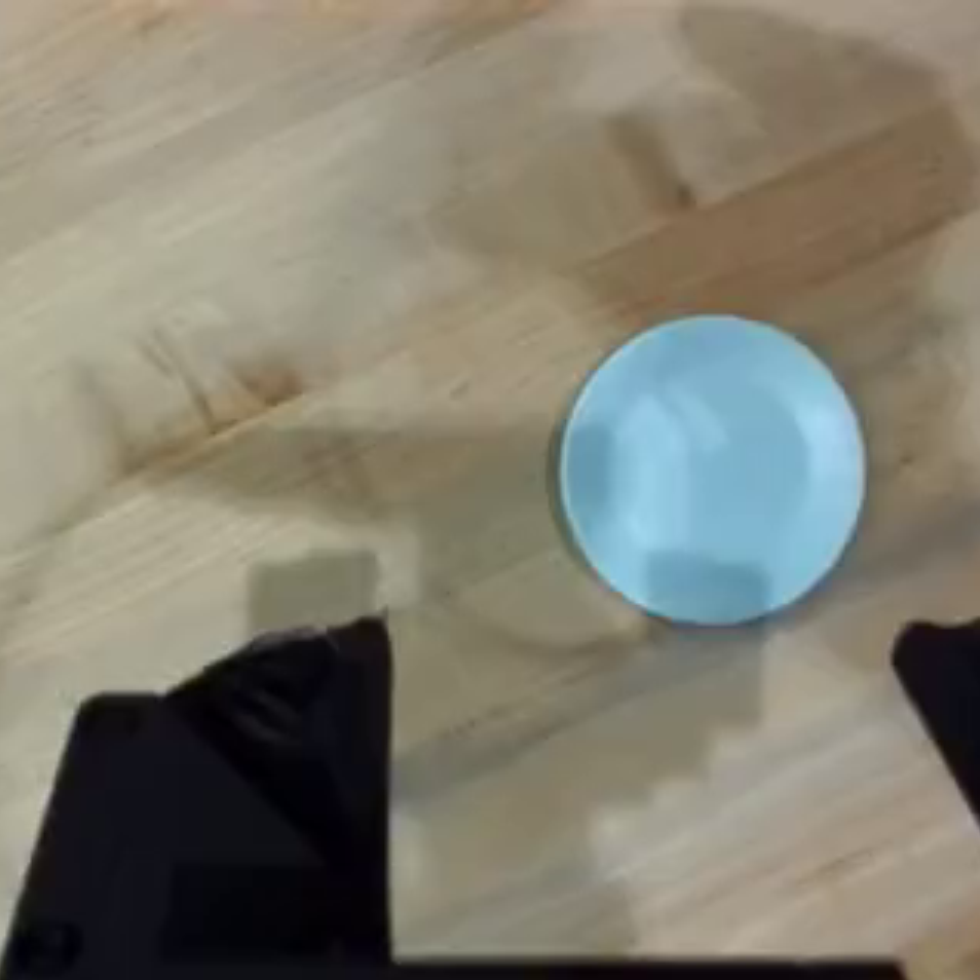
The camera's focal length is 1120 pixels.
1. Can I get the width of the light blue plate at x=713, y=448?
I'd say 11.5 cm.
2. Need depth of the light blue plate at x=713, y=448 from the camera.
Roughly 42.2 cm from the viewpoint.
